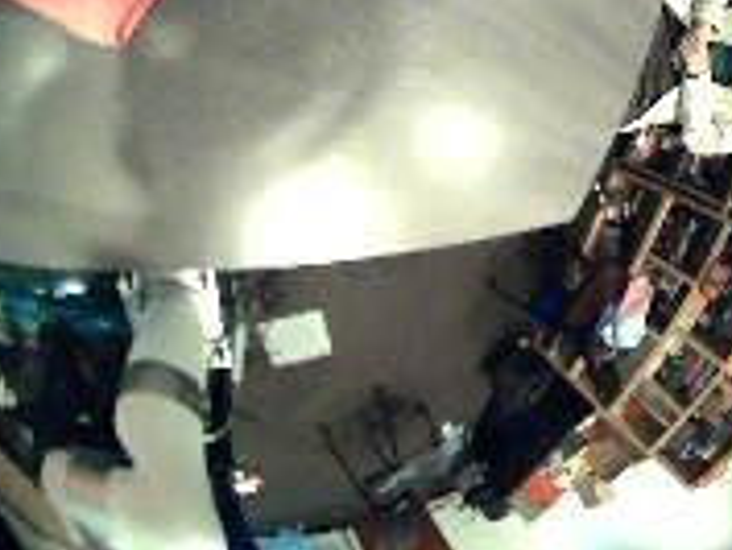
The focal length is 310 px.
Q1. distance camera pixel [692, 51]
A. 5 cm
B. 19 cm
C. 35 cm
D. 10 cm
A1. C. 35 cm

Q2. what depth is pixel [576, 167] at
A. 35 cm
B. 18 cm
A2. A. 35 cm

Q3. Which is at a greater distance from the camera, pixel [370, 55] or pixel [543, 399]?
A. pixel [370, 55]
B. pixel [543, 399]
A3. B. pixel [543, 399]

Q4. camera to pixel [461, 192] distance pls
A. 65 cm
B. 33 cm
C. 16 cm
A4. B. 33 cm

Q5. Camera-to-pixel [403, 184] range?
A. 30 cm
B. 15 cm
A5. A. 30 cm

